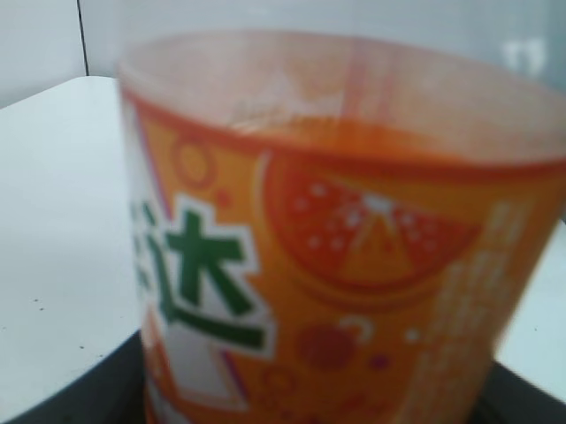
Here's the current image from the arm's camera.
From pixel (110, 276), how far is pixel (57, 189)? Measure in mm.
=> 126 mm.
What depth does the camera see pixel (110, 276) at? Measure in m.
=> 0.251 m.
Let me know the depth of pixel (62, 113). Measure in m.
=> 0.492 m.
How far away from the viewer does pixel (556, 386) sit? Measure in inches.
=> 8.0 in.
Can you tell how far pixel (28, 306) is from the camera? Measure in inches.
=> 8.9 in.
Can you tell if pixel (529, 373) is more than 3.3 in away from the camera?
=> Yes.
